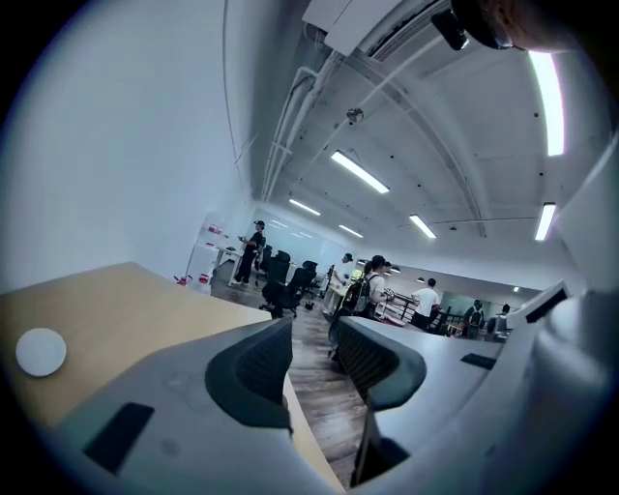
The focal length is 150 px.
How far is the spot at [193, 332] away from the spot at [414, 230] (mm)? roughly 5827 millimeters
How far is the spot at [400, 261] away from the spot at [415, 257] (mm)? roughly 502 millimeters
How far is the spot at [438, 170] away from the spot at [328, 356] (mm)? roughly 3648 millimeters
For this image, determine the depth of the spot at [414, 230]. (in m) Around 4.523 meters.
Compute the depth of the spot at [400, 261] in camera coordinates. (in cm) 452.2 centimeters.
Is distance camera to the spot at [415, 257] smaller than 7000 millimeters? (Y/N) Y.
